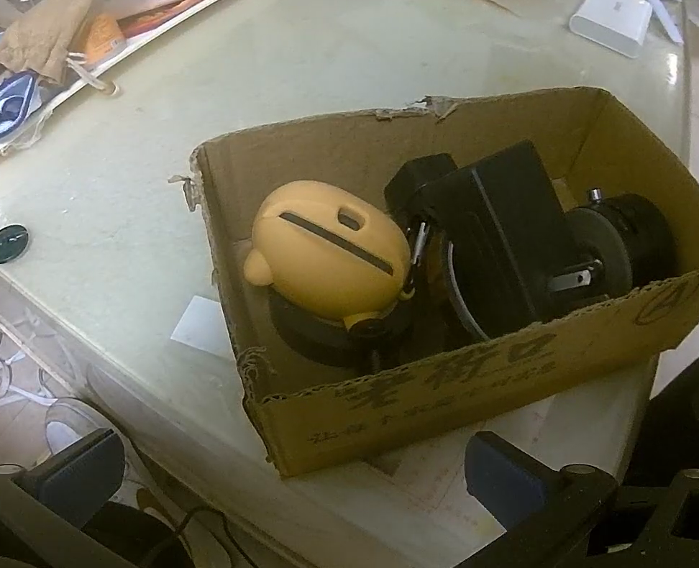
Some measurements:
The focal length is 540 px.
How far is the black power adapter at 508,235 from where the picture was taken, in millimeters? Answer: Around 206 mm.
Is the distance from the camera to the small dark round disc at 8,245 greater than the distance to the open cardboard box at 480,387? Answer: Yes.
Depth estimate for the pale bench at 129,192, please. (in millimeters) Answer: Maybe 317 mm.
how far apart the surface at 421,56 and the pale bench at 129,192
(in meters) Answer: It comes to 0.264 m.
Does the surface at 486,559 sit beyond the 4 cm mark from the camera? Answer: Yes.
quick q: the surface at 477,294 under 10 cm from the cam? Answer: No.
